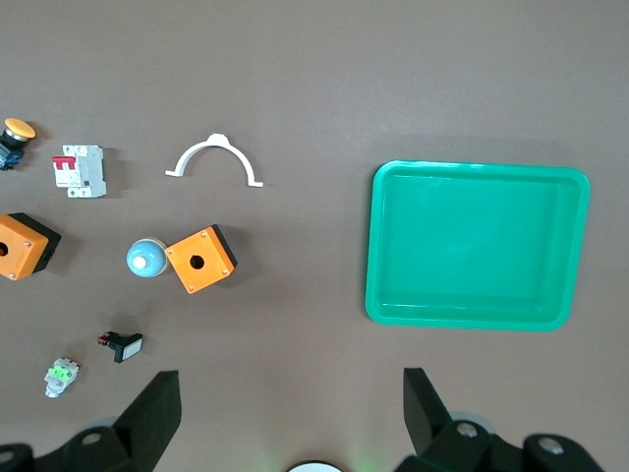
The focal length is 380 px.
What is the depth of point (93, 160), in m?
0.579
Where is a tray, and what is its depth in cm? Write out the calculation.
Position in the image: (475, 243)
Opposite edges: (370, 241), (580, 250)
Size in pixels = √((580 − 370)² + (250 − 241)²) = 210 px
True size ≈ 32.7 cm
Depth = focal length × true size / size in pixels = 380 × 32.7 / 210 = 59.2 cm
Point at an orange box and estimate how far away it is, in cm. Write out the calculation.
Position in the image: (201, 260)
Opposite edges: (176, 273), (228, 246)
Size in pixels = √((228 − 176)² + (273 − 246)²) = 59 px
True size ≈ 8.6 cm
Depth = focal length × true size / size in pixels = 380 × 8.6 / 59 = 55.4 cm
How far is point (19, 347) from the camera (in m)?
0.666
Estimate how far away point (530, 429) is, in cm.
67.8
